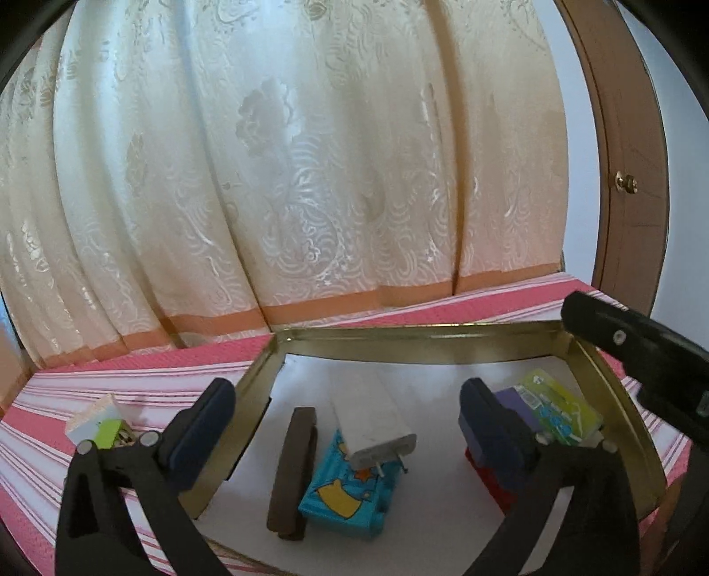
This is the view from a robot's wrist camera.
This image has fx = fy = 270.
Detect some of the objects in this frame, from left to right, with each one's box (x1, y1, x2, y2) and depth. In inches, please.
gold-rimmed tray: [180, 321, 666, 519]; 8.9 in
dark brown stapler: [267, 407, 317, 541]; 5.4 in
blue cartoon box: [299, 430, 401, 538]; 4.5 in
white power adapter: [330, 369, 417, 475]; 5.2 in

